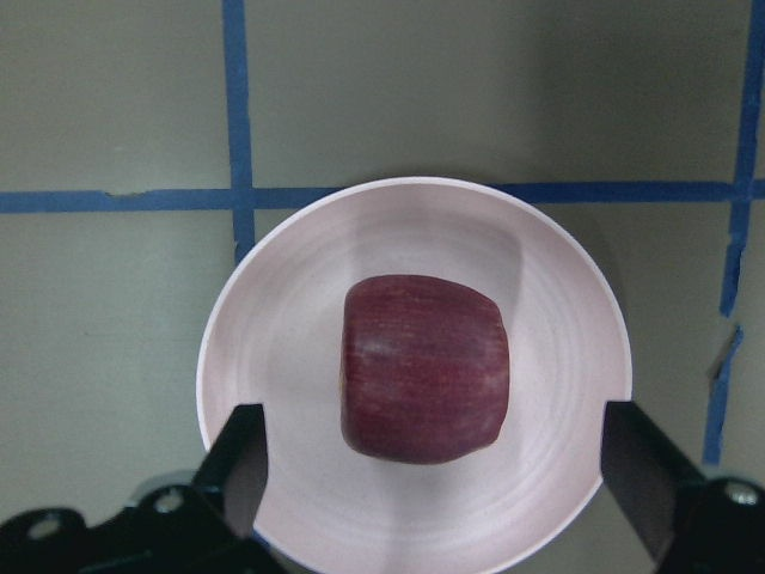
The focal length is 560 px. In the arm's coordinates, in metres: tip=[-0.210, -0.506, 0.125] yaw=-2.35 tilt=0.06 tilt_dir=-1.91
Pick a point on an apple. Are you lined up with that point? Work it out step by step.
Apple: at (424, 364)
Spot straight below the gripper: (421, 377)
Offset right in the image: about 0.001 m
Offset up in the image: about 0.004 m
Image right, in the arm's axes = (cos(yaw), sin(yaw)) = (cos(-2.35), sin(-2.35)) = (-0.703, -0.711)
Image up, in the arm's axes = (-sin(yaw), cos(yaw)) = (0.711, -0.703)
Move = offset right * image right + offset up * image up = 0.001 * (-0.703, -0.711) + 0.004 * (0.711, -0.703) = (0.002, -0.004) m
Goal = tip + move = (-0.210, -0.506) + (0.002, -0.004) = (-0.208, -0.510) m
Length of the move = sqrt(0.002^2 + (-0.004)^2) = 0.004 m
Lined up (within 0.02 m)? 0.004 < 0.02, so yes
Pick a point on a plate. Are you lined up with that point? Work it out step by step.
Plate: at (288, 310)
Spot straight below the gripper: (421, 377)
Offset right in the image: about -0.057 m
Offset up in the image: about 0.009 m
Image right, in the arm's axes = (cos(yaw), sin(yaw)) = (cos(-2.35), sin(-2.35)) = (-0.703, -0.711)
Image up, in the arm's axes = (-sin(yaw), cos(yaw)) = (0.711, -0.703)
Move = offset right * image right + offset up * image up = -0.057 * (-0.703, -0.711) + 0.009 * (0.711, -0.703) = (0.046, 0.034) m
Goal = tip + move = (-0.210, -0.506) + (0.046, 0.034) = (-0.164, -0.472) m
Length of the move = sqrt(0.046^2 + 0.034^2) = 0.057 m
Lined up (within 0.02 m)? 0.057 >= 0.02, so no
